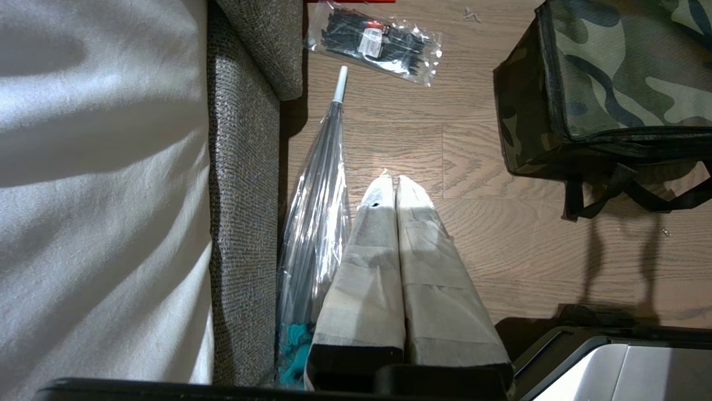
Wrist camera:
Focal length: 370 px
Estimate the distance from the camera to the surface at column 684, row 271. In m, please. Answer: 0.614 meters
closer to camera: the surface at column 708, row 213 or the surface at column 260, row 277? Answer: The surface at column 260, row 277
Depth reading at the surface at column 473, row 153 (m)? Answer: 0.646 meters
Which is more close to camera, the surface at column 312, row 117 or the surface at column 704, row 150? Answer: The surface at column 704, row 150
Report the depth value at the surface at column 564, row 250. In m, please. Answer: 0.621 meters
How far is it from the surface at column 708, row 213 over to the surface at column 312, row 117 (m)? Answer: 0.700 meters
